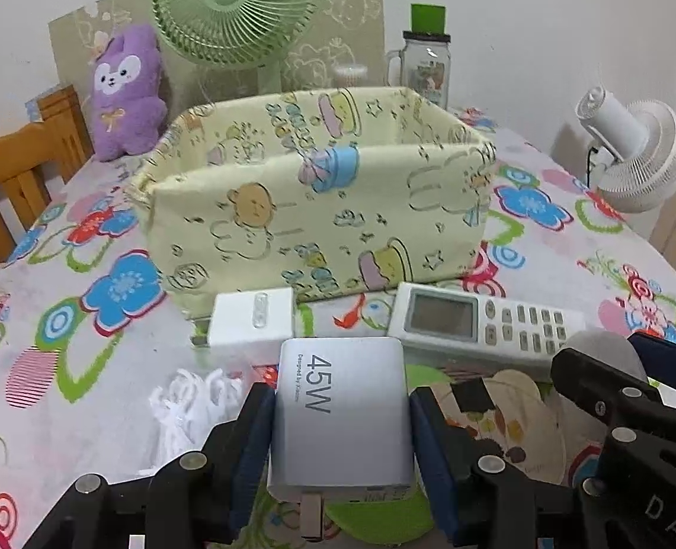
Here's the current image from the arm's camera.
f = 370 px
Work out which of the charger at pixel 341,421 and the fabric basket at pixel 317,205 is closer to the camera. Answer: the charger
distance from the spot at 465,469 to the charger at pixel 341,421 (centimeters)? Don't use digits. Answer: four centimetres
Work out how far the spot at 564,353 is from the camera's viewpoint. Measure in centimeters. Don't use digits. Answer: twelve centimetres
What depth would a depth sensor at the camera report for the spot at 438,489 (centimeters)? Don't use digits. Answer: seven centimetres
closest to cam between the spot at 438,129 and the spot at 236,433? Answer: the spot at 236,433
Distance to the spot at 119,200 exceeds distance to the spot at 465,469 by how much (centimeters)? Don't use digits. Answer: thirty centimetres
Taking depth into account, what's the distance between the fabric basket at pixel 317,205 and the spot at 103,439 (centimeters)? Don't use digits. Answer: seventeen centimetres
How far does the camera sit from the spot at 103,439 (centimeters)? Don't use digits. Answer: sixteen centimetres
